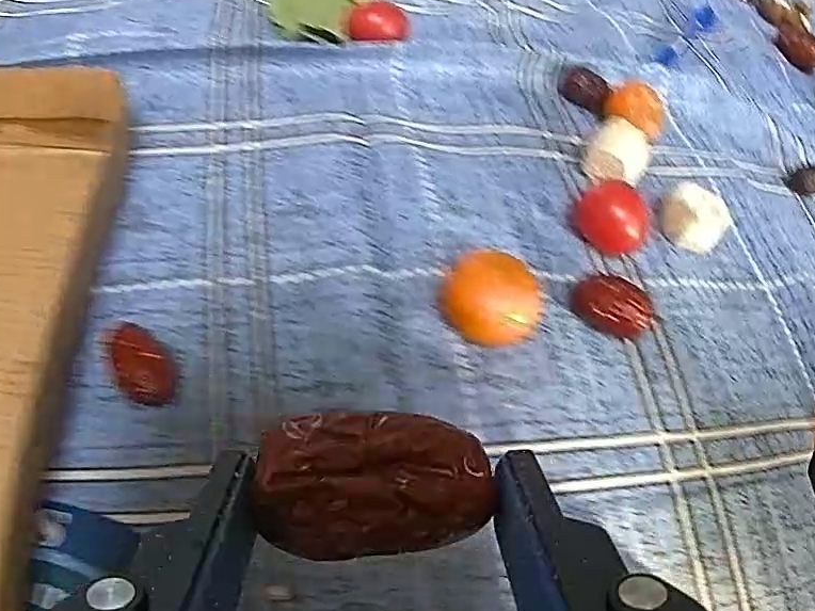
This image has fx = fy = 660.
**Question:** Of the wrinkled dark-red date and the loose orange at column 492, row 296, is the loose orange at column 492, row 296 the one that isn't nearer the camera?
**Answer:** Yes.

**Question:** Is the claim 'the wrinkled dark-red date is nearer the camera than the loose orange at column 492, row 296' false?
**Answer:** No.

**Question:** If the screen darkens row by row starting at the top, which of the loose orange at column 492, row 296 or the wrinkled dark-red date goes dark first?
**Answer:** The loose orange.

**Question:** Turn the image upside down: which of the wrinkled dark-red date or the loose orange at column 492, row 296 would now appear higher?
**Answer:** The wrinkled dark-red date.

